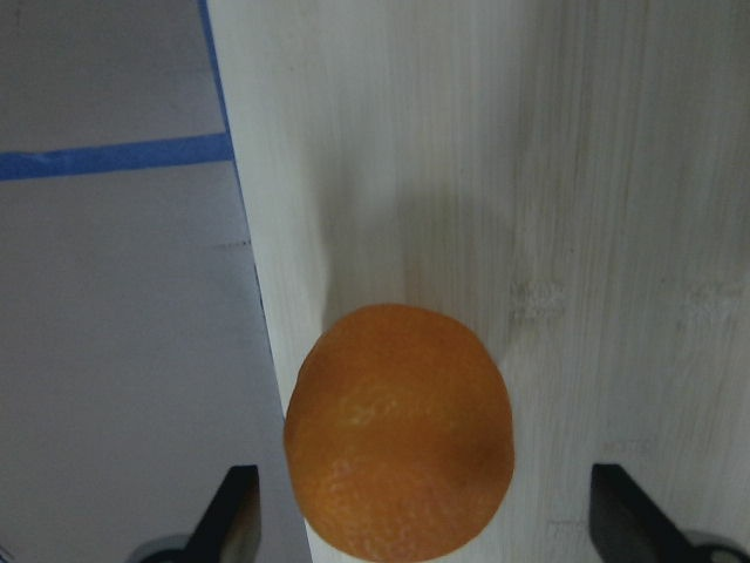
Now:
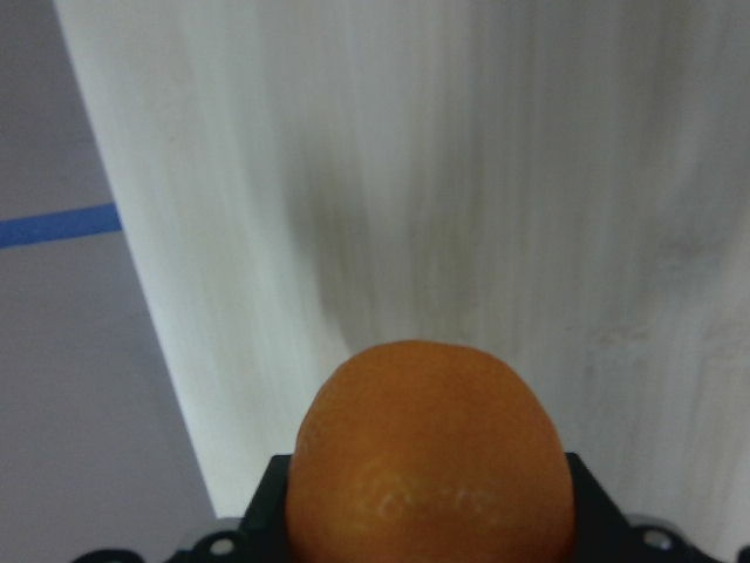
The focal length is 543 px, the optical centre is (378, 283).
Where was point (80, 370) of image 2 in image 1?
[169, 301]
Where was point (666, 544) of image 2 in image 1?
on the gripper
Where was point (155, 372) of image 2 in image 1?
[242, 307]
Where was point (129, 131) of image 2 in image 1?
[249, 59]
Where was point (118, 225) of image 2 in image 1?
[227, 152]
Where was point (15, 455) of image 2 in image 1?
[95, 385]
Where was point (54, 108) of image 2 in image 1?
[175, 34]
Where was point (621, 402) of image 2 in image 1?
[707, 360]
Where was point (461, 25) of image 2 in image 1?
out of view
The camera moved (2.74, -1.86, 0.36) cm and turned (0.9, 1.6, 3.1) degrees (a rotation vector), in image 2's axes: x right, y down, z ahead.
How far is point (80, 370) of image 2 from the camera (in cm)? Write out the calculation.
Same point in image 1: (169, 301)
Lens distortion: small
With the camera's turn undone = (169, 301) rotated by (-0.9, -1.6, -3.1) degrees = (153, 322)
Parallax in x = 153 - 80 = 73 px
Pixels from centre = 153 - 378 = -225 px
Depth = (focal length * move right - pixels from centre * move ahead) / parallax = (543 * 2.74 - (-225) * 0.36) / 73 = (1487.82 - (-81)) / 73 = 1568.82 / 73 = 21.5 cm
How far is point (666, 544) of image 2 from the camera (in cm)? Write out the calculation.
Same point in image 1: it moves with the camera, so can't triangulate
Depth ~ 10.3 cm
